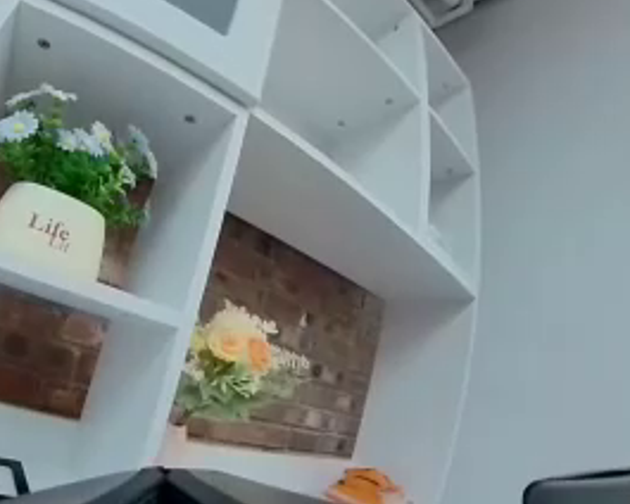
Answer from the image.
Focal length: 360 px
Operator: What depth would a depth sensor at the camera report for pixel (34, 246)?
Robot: 24.4 cm
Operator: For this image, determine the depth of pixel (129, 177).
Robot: 32.8 cm
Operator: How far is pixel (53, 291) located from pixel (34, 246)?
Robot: 4.5 cm
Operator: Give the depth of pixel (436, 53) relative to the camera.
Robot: 99.5 cm
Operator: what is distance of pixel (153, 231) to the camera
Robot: 42.7 cm
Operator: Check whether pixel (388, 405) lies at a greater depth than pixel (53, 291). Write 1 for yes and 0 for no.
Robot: 1
